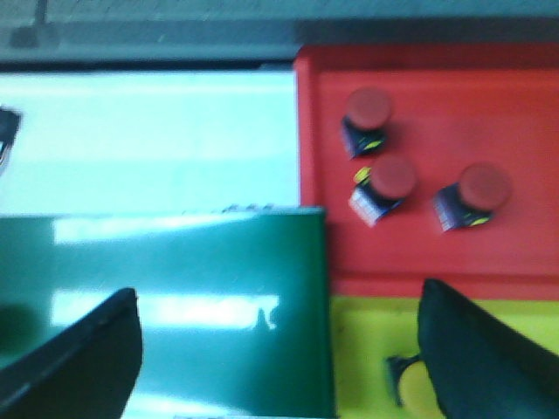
Query: Gripper fingertips to the yellow tray at (366, 340), straight line: at most 490 millimetres?
1: Yes 2: No
Result: 1: Yes
Query: Judging by the photo, is the red tray at (525, 252) more to the left or more to the right than the yellow tray at (366, 340)?
1: left 2: right
Result: 2: right
Query: Using the red tray at (525, 252) as the anchor, which vertical direction in the image is the yellow tray at (366, 340)? Choose up or down.
1: up 2: down
Result: 2: down
Query: Would the fingertips undershoot the red tray at (525, 252) if the gripper advanced 100 millimetres?
1: Yes 2: No
Result: 1: Yes
